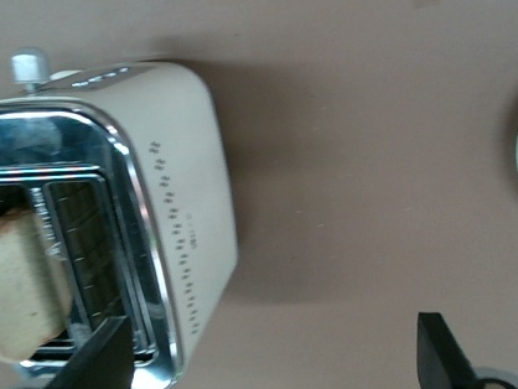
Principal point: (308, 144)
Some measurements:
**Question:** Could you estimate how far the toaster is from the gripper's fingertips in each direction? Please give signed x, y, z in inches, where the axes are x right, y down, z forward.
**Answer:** (-4.6, -2.3, 5.7)

